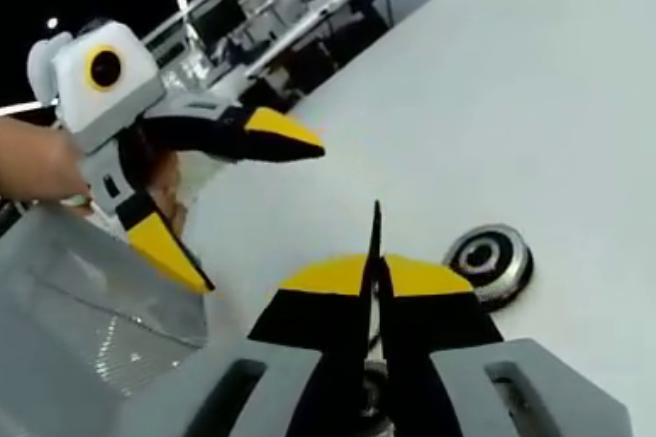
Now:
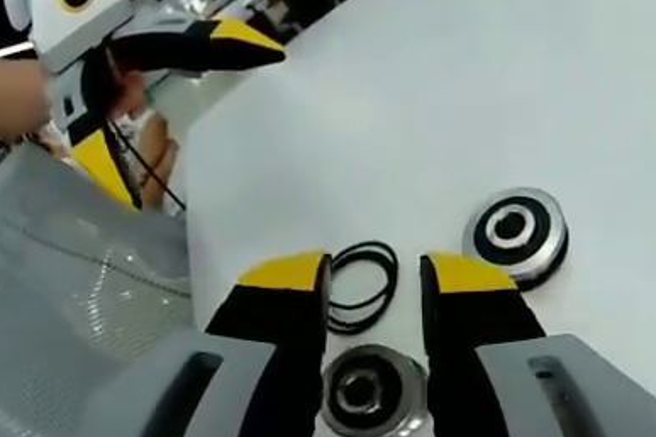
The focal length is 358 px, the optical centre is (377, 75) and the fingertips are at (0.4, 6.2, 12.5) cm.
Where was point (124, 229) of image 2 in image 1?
[140, 284]
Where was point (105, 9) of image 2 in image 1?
[135, 89]
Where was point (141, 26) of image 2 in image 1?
[172, 108]
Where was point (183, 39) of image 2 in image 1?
[218, 126]
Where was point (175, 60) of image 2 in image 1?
[209, 144]
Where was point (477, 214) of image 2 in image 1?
[452, 249]
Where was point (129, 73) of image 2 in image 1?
[163, 152]
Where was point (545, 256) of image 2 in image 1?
[510, 278]
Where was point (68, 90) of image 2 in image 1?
[106, 170]
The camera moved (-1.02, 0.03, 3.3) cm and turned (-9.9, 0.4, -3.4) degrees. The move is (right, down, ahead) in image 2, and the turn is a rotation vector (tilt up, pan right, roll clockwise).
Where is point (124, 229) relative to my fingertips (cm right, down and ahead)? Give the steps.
In image 1: (140, 284)
Lens distortion: too large to triangulate
Depth by eye ≈ 23.2 cm
Right of the camera ≈ -21.8 cm
Down from the camera ≈ 13.4 cm
From the fingertips = (right, down, depth) − fingertips = (-21.8, 13.4, 23.2) − (0.4, 6.2, 12.5) = (-22.2, 7.2, 10.7) cm
Would closing now pinch that exact spot? no
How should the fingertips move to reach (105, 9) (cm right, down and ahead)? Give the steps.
In image 1: (135, 89)
Lens distortion: too large to triangulate
Depth by eye ≈ 18.7 cm
Right of the camera ≈ -18.2 cm
Down from the camera ≈ -4.4 cm
From the fingertips = (right, down, depth) − fingertips = (-18.2, -4.4, 18.7) − (0.4, 6.2, 12.5) = (-18.6, -10.6, 6.2) cm
Would closing now pinch that exact spot? no
